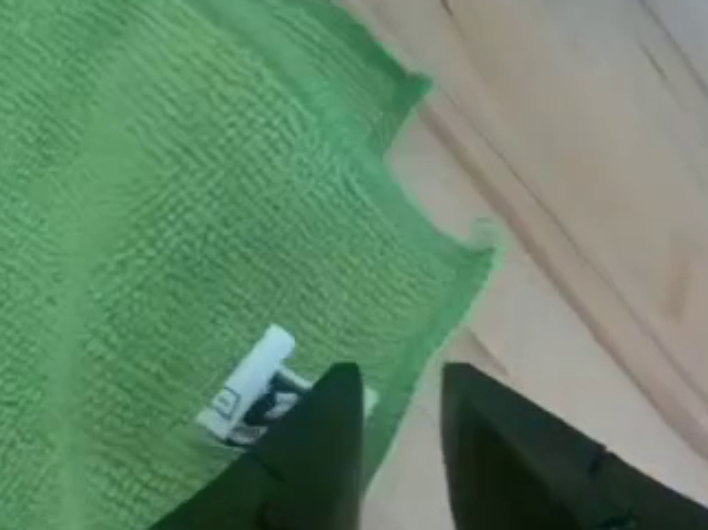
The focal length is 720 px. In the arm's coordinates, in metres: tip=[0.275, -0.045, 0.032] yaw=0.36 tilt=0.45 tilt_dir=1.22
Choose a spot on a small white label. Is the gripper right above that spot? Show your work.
Small white label: pixel (253, 390)
Where the gripper would land: (313, 344)
Gap right in the image: about -0.013 m
Gap up in the image: about -0.009 m
Image right, in the arm's axes = (cos(yaw), sin(yaw)) = (cos(0.36), sin(0.36)) = (0.936, 0.352)
Image up, in the arm's axes = (-sin(yaw), cos(yaw)) = (-0.352, 0.936)
Move = gap right * image right + gap up * image up = -0.013 * (0.936, 0.352) + (-0.009) * (-0.352, 0.936) = (-0.009, -0.013) m
New position = tip + move = (0.275, -0.045) + (-0.009, -0.013) = (0.266, -0.058) m
Length of the move = sqrt((-0.009)^2 + (-0.013)^2) = 0.016 m
Lined up (within 0.02 m)? 0.016 < 0.02, so yes
